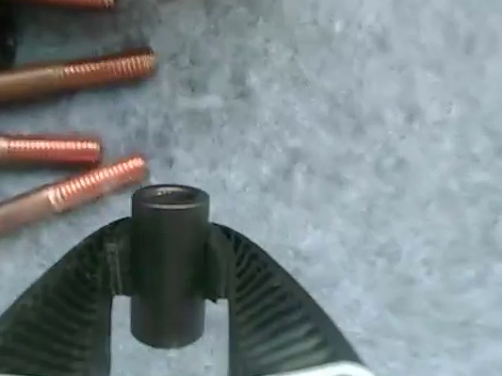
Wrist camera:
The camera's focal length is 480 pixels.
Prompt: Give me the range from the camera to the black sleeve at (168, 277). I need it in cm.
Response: 11.2 cm.

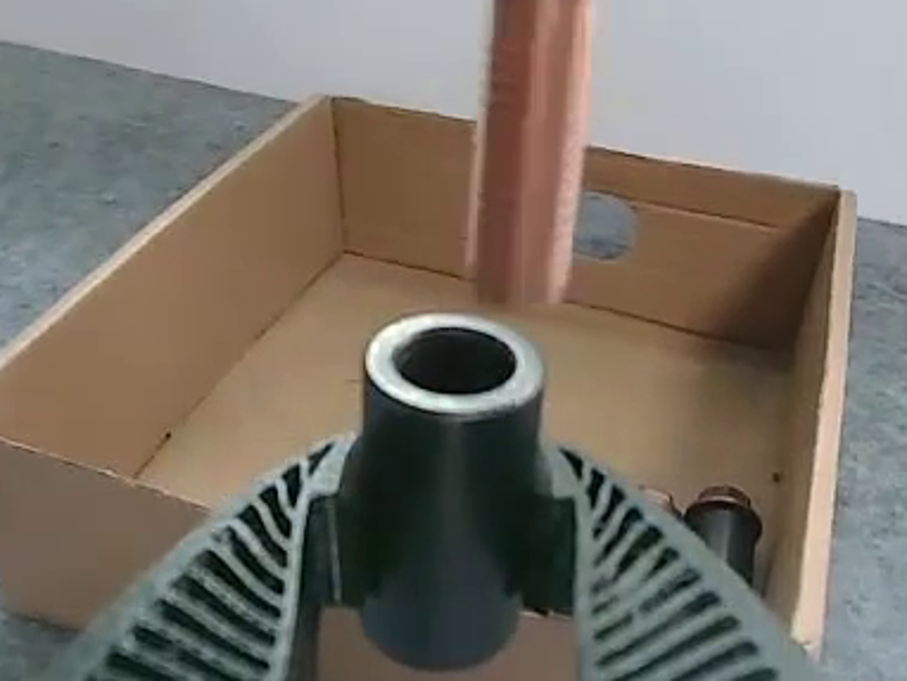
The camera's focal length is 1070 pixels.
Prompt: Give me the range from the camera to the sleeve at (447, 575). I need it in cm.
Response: 11.3 cm.

